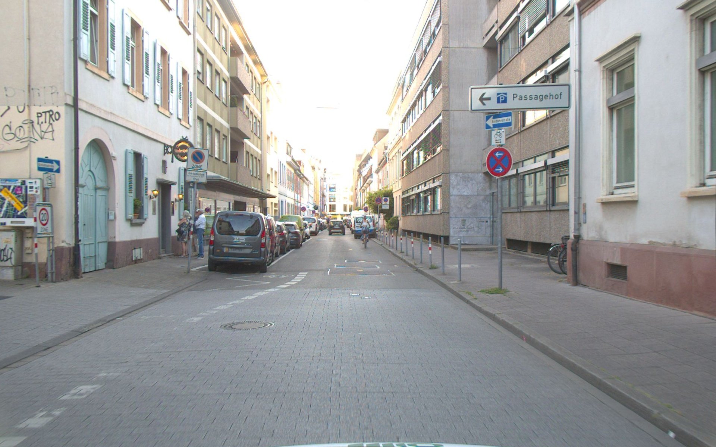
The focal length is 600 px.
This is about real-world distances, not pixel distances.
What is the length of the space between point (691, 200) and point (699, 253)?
2.58ft

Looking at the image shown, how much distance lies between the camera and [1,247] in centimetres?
1343

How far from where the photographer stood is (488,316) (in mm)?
9938

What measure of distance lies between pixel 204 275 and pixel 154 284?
2.67 metres

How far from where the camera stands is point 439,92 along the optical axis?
31.6 m

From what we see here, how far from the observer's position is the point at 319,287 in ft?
46.3

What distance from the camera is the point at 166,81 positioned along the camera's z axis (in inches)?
869

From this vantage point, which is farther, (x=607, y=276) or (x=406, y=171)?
(x=406, y=171)

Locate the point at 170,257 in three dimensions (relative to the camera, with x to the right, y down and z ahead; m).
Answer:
(-7.00, 1.32, 21.82)

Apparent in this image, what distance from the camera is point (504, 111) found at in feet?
46.7

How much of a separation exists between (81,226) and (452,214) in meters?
19.5

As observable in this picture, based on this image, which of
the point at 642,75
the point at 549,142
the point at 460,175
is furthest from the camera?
the point at 460,175

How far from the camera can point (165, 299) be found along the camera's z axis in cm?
1246

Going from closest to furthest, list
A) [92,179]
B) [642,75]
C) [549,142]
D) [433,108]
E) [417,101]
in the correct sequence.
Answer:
[642,75] < [92,179] < [549,142] < [433,108] < [417,101]

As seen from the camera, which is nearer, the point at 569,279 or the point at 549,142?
the point at 569,279

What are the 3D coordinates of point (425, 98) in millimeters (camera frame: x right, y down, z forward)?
(3856, -7214, 37537)

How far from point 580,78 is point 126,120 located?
12517 millimetres

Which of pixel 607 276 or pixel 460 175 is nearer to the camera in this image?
pixel 607 276

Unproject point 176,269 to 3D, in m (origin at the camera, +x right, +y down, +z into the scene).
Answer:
(-5.55, 1.39, 17.82)

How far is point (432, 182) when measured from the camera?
1347 inches

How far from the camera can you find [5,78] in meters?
13.8

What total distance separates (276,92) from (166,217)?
3875 centimetres

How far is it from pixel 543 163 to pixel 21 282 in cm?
1614
